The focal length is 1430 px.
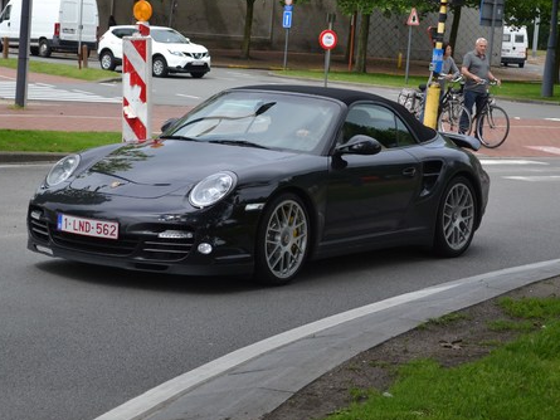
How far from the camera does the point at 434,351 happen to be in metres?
7.12

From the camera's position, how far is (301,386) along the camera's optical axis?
6119mm

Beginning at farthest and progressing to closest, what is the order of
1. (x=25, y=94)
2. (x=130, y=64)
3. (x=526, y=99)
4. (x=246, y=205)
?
(x=526, y=99)
(x=25, y=94)
(x=130, y=64)
(x=246, y=205)

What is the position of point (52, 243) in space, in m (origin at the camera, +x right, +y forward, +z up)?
(-1.51, 9.42, -0.22)

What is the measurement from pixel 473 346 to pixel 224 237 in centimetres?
232

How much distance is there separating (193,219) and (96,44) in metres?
51.3

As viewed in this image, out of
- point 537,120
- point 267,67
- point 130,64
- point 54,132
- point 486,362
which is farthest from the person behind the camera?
point 267,67

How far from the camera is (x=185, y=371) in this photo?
695cm

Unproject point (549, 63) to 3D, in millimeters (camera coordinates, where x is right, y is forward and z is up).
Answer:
(8975, 47781, 4888)

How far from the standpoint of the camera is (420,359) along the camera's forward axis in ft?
22.5

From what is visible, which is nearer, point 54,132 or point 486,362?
point 486,362

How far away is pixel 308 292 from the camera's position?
961 cm

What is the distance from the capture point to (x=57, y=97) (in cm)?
3229

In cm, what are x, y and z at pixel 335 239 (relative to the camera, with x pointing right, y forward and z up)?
(39, 1017, -21)

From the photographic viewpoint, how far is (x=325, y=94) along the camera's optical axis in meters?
10.7

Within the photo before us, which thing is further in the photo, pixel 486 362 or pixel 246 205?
pixel 246 205

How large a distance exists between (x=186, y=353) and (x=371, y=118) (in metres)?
3.94

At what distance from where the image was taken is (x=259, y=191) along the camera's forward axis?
930cm

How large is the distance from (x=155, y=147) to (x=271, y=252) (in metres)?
1.20

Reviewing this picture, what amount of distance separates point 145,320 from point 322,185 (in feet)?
7.16

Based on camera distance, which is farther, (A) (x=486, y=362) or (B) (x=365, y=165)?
(B) (x=365, y=165)

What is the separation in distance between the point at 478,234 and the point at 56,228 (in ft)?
17.0

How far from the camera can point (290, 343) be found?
7.25 metres
